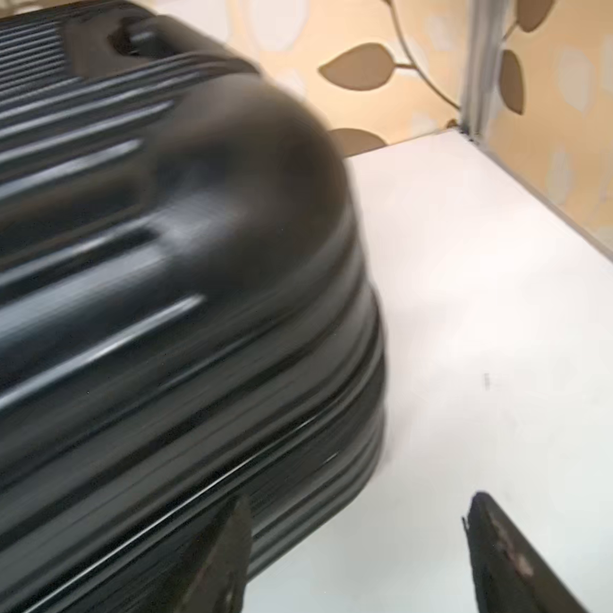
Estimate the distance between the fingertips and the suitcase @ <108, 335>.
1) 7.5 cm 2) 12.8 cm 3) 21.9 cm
1
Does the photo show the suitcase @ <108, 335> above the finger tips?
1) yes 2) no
1
